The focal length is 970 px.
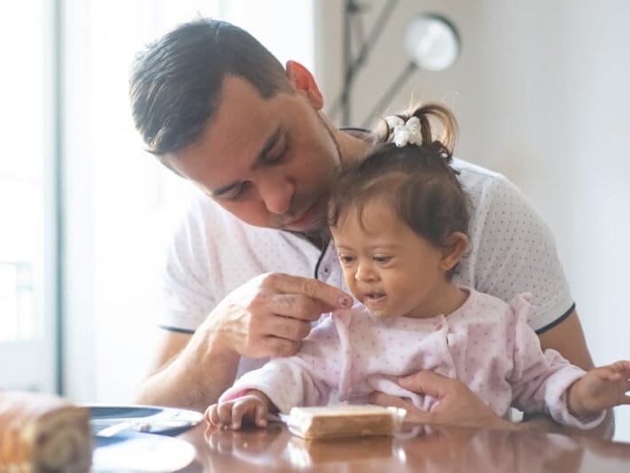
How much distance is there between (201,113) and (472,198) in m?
0.48

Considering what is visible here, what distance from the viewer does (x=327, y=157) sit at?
1.57 metres

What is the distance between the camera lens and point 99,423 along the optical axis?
1.15m

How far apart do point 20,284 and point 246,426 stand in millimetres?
2363

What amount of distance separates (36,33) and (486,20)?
5.29 feet

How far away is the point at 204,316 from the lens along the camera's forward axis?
6.03 feet

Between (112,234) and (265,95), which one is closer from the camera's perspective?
(265,95)

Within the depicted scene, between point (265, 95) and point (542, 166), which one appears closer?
point (265, 95)

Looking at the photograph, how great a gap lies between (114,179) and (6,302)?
0.56 m

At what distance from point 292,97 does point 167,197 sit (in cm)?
176

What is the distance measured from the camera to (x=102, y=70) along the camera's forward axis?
335 cm

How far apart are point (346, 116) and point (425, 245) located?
1.75 metres

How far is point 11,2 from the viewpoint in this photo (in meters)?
3.27

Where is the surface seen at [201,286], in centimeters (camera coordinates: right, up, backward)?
(-22, -9, -185)

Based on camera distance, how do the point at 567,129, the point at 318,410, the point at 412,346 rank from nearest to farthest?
1. the point at 318,410
2. the point at 412,346
3. the point at 567,129

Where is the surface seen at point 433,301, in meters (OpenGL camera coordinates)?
(0.17, -0.09, -1.43)

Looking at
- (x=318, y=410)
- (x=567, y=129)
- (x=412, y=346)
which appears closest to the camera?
(x=318, y=410)

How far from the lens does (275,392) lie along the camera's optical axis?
4.09 feet

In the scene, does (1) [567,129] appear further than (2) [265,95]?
Yes

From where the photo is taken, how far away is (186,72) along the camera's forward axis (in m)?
1.47

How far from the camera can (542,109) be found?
3371 mm

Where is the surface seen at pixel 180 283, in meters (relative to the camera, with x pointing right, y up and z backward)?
(-0.26, -0.09, -1.84)

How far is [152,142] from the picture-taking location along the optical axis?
5.01 ft
